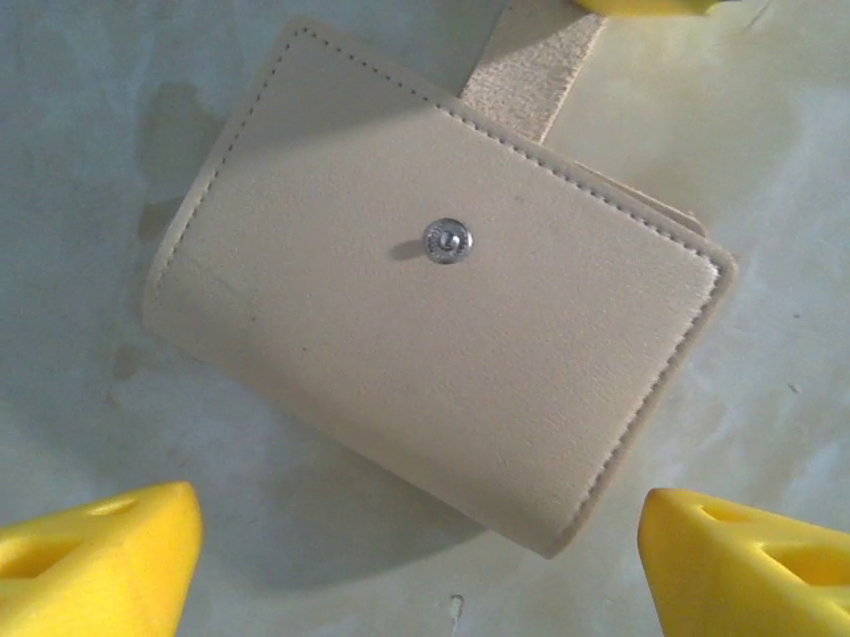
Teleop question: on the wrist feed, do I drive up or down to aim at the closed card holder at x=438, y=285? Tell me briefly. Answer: The answer is up.
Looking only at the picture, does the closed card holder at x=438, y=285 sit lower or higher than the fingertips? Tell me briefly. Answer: In the picture, the closed card holder at x=438, y=285 appears higher than the fingertips.
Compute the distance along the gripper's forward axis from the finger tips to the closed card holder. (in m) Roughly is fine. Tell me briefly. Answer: Estimated 0.03 m.
